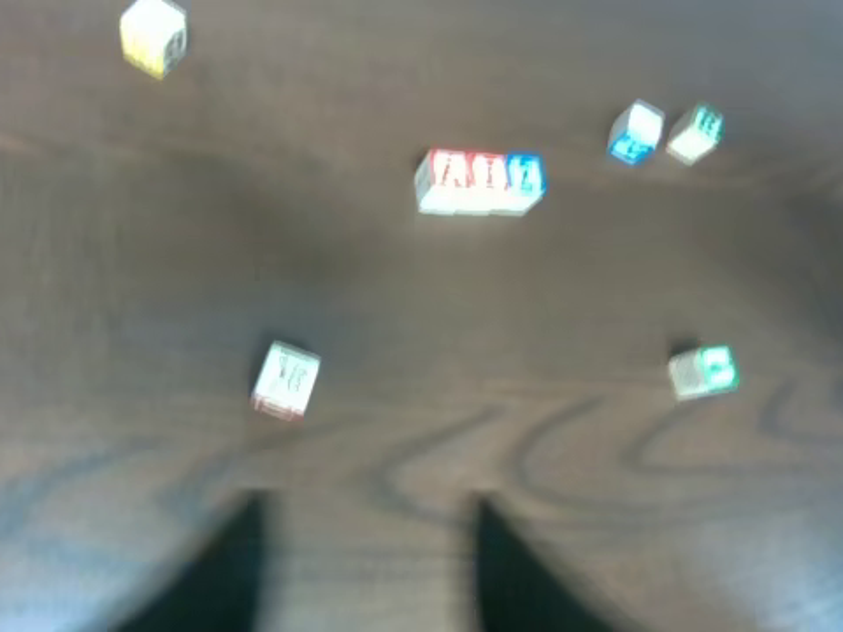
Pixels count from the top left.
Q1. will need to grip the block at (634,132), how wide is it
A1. Close to 3.9 cm.

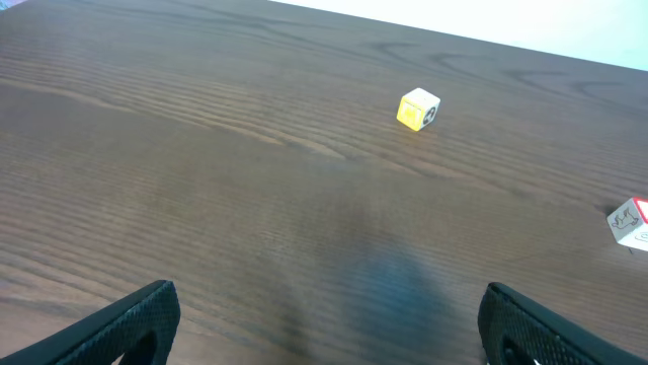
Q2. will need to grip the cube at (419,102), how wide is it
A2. Close to 4.1 cm.

